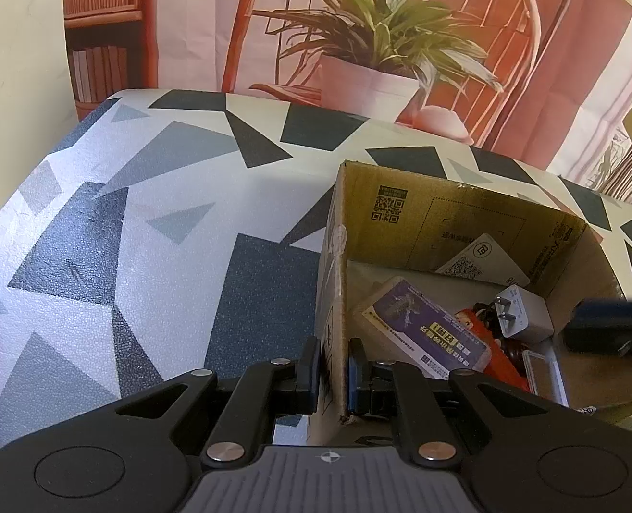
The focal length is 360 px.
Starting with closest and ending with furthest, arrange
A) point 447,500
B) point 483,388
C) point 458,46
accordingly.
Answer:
point 447,500, point 483,388, point 458,46

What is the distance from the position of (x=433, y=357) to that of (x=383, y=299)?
0.04m

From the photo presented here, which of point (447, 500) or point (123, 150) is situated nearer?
point (447, 500)

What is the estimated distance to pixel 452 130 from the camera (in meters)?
0.50

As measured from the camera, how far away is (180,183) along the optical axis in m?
0.34

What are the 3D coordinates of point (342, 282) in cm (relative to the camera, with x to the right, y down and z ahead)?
(1.1, 1.1, 15.2)

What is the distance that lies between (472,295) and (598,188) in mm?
510

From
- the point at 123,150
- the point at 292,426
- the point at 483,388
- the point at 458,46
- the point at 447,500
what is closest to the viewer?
the point at 447,500

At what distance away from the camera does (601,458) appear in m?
0.04

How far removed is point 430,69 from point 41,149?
112.1cm

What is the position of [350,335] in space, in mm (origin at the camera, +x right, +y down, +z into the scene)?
(18, 42, 189)

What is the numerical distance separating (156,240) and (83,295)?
7.9 cm

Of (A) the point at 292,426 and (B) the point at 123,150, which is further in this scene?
(B) the point at 123,150

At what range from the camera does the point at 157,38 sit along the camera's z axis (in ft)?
1.43

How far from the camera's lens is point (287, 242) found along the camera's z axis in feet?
1.01

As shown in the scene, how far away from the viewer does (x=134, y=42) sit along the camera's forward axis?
43.8cm

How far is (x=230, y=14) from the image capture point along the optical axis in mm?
410

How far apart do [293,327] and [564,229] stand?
22.5 centimetres

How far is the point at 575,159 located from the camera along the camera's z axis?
486 millimetres

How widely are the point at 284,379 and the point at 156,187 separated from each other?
0.960ft

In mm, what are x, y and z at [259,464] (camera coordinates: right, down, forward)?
(-10, 37, 56)

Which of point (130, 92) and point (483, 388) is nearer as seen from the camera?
point (483, 388)

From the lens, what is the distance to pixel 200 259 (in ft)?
0.92
